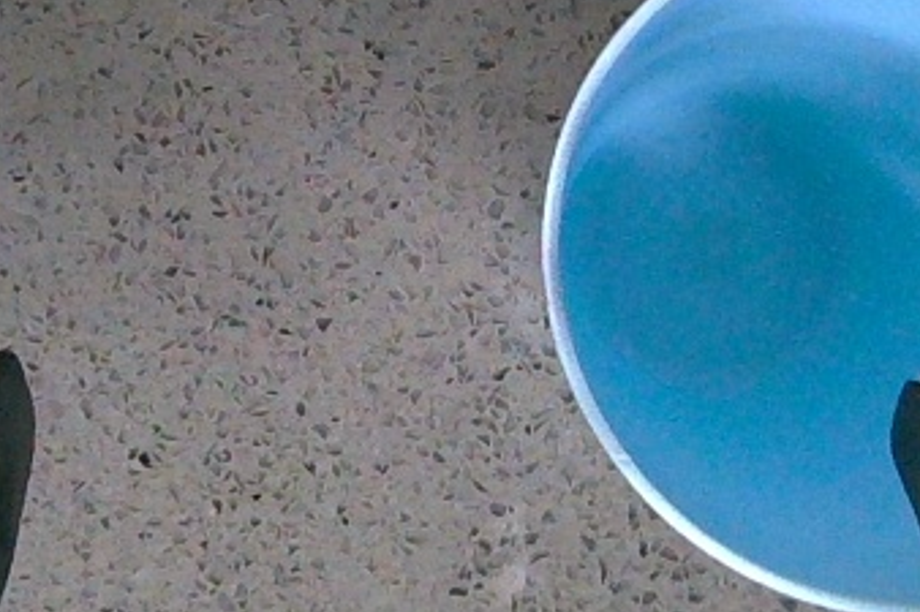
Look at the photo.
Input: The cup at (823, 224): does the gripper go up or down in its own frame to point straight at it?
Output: down
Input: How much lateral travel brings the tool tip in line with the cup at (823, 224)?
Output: right 75 millimeters
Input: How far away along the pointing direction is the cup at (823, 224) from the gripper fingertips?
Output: 86 millimeters
